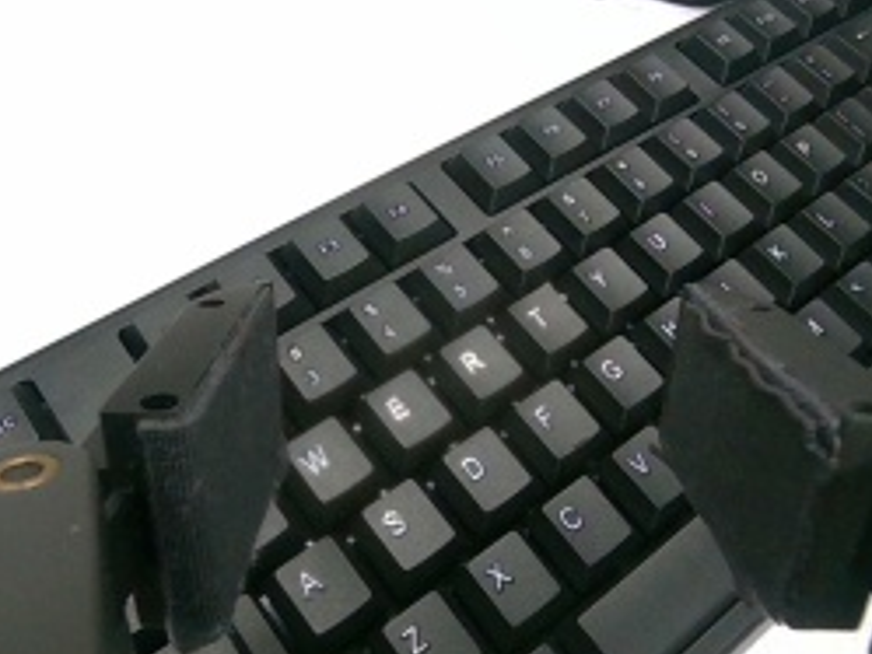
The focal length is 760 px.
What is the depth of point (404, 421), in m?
0.148
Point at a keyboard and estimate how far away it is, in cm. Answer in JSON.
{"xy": [814, 159], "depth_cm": 19.4}
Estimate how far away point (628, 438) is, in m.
0.158
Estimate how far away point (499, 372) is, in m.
0.156
